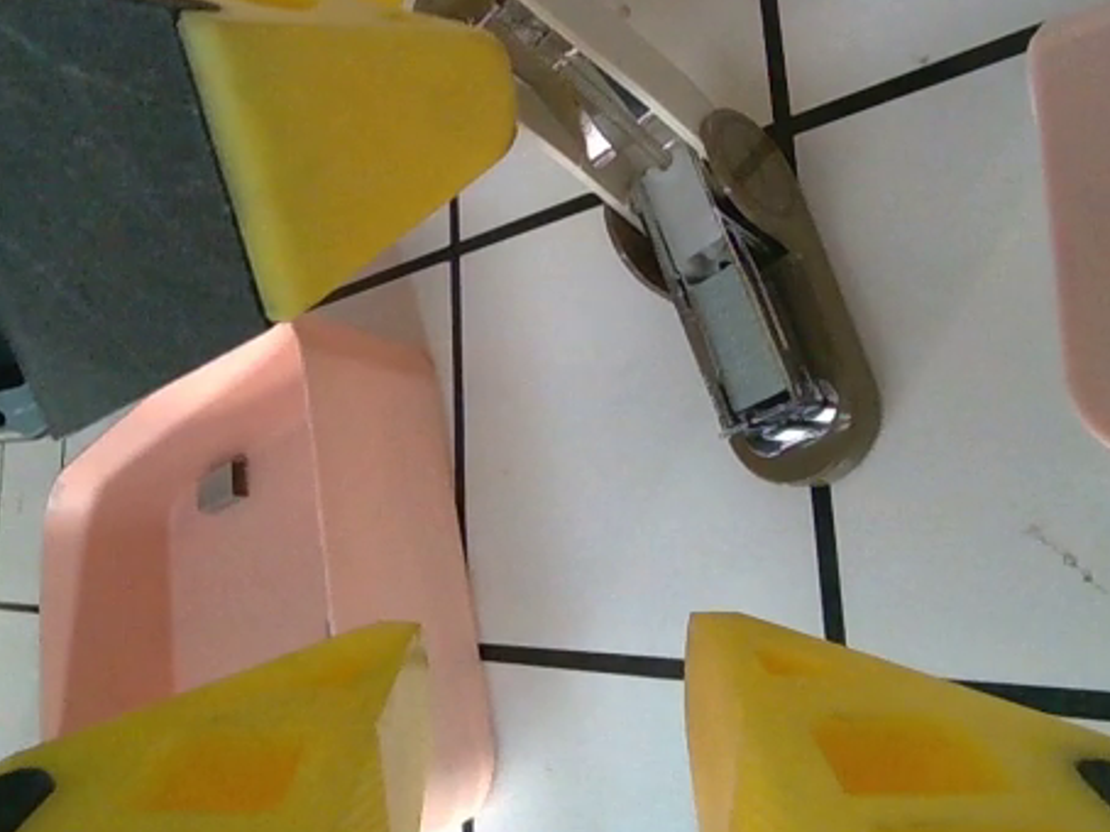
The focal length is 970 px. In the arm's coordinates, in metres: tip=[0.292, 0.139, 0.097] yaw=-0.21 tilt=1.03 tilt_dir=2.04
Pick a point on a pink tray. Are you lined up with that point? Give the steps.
Pink tray: pixel (172, 595)
Going straight down, the gripper lands at: (956, 626)
Error right in the picture ≈ -0.280 m
Error up in the picture ≈ 0.004 m
Picture right, in the arm's axes = (cos(yaw), sin(yaw)) = (cos(-0.21), sin(-0.21)) = (0.978, -0.208)
Picture up, in the arm's axes = (-sin(yaw), cos(yaw)) = (0.208, 0.978)
Move = error right · picture right + error up · picture up = -0.280 · (0.978, -0.208) + 0.004 · (0.208, 0.978) = (-0.273, 0.062) m
Target = tip + move = (0.292, 0.139) + (-0.273, 0.062) = (0.019, 0.201) m
Distance to move = √((-0.273)² + 0.062²) = 0.280 m
Lined up (within 0.02 m)? 0.280 ≥ 0.02, so no
